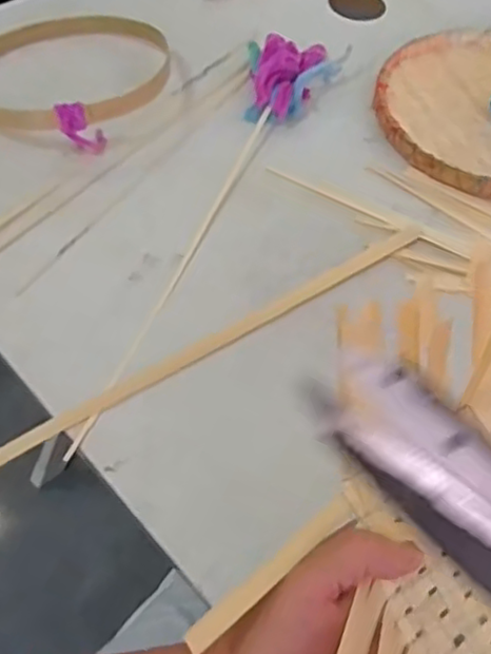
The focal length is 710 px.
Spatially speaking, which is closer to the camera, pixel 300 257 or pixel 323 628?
pixel 323 628

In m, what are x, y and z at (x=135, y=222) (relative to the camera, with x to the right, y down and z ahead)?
(-0.082, -0.078, 0.541)

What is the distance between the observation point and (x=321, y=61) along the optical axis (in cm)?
65.7

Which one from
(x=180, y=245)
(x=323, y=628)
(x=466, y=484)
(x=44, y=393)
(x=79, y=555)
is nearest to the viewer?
(x=466, y=484)

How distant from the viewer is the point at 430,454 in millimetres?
156

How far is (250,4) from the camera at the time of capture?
2.398 feet

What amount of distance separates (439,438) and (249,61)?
1.868 ft

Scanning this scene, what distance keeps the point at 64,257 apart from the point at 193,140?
0.520 feet

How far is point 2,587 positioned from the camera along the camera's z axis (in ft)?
3.777

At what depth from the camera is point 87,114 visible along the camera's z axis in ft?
1.825

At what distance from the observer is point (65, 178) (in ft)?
1.847

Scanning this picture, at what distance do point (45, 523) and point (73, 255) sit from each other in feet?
2.523

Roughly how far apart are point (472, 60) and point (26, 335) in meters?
0.484

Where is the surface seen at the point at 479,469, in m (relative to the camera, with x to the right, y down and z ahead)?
(0.054, 0.033, 0.159)

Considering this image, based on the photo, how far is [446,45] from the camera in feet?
2.214

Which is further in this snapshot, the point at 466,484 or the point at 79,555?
the point at 79,555

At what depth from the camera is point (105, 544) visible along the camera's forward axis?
1175 mm

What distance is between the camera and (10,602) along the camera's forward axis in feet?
3.765

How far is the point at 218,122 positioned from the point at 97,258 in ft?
0.582

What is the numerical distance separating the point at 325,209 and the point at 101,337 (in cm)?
20.2

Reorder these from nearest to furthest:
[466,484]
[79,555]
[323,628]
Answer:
[466,484] < [323,628] < [79,555]

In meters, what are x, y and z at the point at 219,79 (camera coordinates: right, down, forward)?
(-0.022, -0.224, 0.651)

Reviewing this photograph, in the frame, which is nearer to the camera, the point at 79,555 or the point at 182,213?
the point at 182,213
